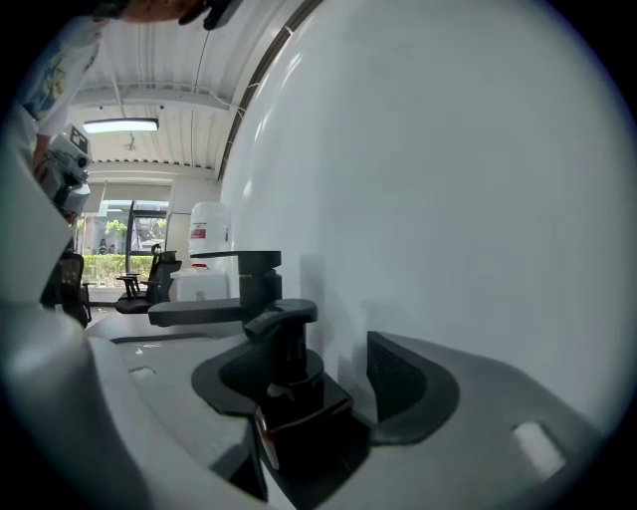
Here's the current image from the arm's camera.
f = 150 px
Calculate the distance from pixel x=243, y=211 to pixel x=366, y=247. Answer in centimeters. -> 57.3 centimetres.
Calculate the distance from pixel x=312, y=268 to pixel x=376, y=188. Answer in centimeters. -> 11.9 centimetres.
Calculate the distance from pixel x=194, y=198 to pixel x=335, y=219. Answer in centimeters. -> 378.1 centimetres.
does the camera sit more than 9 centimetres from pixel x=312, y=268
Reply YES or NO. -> YES.
